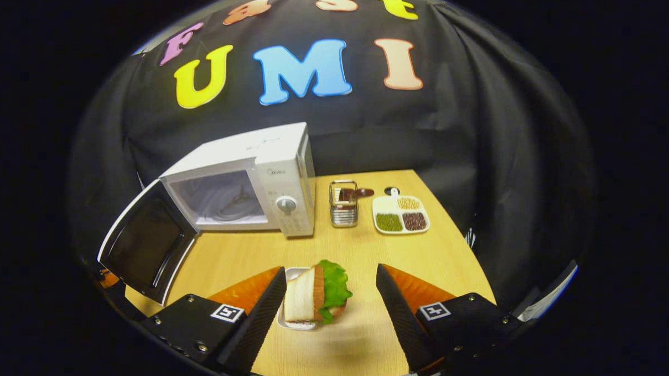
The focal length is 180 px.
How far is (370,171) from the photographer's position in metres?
0.727

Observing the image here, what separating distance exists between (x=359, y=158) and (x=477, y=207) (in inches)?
24.24

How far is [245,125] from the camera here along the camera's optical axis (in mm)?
587

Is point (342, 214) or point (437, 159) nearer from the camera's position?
point (342, 214)

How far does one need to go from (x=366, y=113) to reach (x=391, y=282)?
2.116 ft

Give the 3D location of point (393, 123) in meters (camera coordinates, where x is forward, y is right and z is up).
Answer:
(0.622, 0.232, 0.290)

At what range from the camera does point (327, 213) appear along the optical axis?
0.522 metres

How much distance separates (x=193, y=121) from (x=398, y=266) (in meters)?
0.910

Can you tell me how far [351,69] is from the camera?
20.21 inches

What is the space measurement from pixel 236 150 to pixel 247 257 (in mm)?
313

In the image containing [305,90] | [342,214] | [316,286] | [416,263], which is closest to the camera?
[316,286]

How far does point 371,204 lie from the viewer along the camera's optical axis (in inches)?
21.17

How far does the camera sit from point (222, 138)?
588 millimetres

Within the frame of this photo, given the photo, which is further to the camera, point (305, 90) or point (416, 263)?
point (305, 90)

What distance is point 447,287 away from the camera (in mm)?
261

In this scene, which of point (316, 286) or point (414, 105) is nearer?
point (316, 286)

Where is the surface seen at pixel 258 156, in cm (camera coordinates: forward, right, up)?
(32.1, -15.0, 7.1)

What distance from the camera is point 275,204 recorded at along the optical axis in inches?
14.28

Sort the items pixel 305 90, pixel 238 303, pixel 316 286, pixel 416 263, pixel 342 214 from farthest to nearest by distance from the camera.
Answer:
pixel 305 90 > pixel 342 214 > pixel 416 263 > pixel 316 286 > pixel 238 303

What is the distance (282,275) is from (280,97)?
65.4 centimetres

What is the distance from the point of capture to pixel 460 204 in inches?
26.85

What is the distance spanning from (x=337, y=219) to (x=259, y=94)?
0.575 metres

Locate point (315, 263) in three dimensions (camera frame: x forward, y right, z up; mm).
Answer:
(371, -43, -197)
